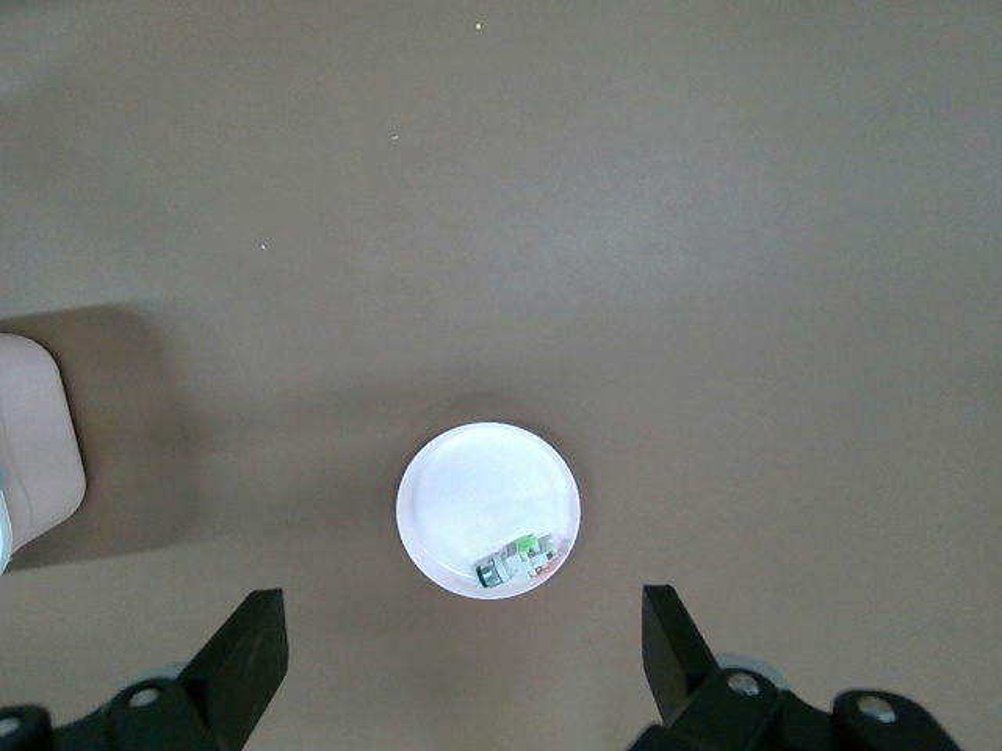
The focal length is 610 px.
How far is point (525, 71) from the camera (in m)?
0.568
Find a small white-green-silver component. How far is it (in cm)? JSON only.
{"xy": [523, 559], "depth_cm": 59.4}
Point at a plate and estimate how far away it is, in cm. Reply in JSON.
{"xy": [489, 484], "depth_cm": 61.5}
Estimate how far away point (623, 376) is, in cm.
60.4
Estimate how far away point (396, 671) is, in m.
0.646
